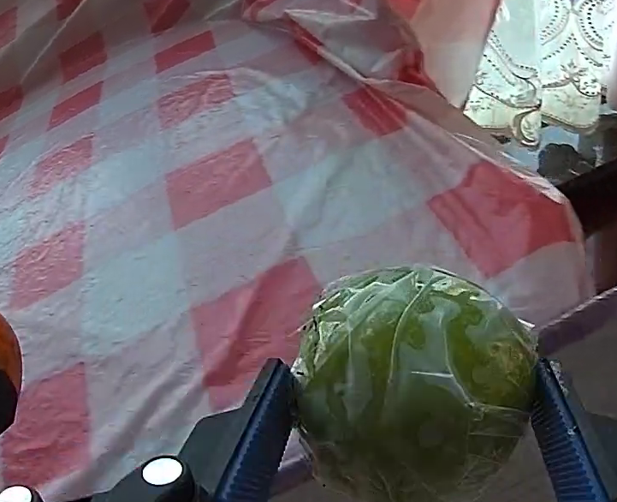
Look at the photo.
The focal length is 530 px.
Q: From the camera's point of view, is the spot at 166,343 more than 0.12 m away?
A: Yes.
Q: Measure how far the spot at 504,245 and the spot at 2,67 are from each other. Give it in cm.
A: Looks like 58.7 cm.
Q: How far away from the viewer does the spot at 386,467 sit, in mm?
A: Roughly 98 mm.
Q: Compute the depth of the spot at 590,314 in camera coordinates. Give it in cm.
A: It's roughly 16.5 cm from the lens.
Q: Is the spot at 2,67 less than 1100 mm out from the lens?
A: Yes.
